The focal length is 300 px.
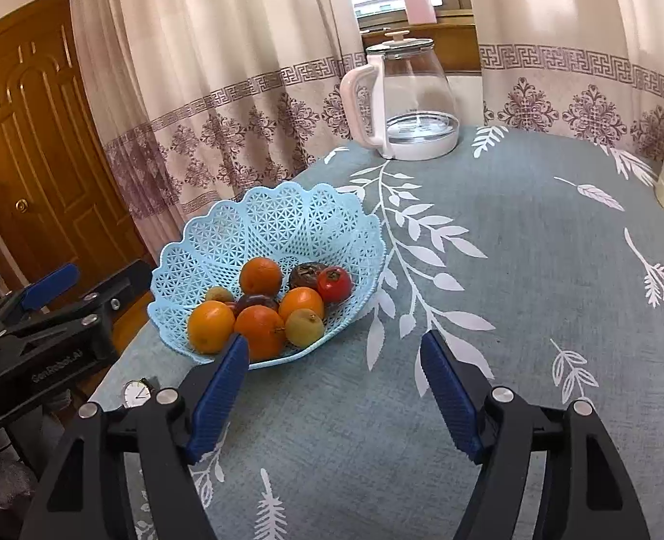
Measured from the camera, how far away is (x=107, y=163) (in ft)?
4.16

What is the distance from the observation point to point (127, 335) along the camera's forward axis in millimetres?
1374

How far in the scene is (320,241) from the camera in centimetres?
30.8

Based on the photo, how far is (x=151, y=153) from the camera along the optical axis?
45.32 inches

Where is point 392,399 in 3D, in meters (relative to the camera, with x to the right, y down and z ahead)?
(0.040, 0.087, 0.184)

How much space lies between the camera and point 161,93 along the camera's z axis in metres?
0.88

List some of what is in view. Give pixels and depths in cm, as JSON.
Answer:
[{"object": "basket", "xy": [289, 209], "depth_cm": 32.3}, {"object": "kettle", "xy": [415, 92], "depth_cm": 39.4}, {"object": "matt woven cloth", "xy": [531, 277], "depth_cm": 22.1}]

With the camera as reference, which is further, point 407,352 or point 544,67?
point 544,67

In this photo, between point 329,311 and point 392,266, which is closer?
point 329,311

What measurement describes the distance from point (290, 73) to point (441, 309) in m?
0.66

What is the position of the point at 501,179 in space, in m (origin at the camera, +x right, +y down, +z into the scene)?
(0.224, -0.118, 0.335)

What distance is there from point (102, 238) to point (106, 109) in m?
0.75

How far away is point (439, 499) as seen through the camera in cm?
12.4

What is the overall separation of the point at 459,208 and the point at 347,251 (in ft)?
0.47

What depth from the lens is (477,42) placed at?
0.41 meters

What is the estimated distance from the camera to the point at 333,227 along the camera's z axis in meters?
0.30

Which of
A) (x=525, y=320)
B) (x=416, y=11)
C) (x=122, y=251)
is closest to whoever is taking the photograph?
(x=525, y=320)

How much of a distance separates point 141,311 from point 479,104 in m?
1.86
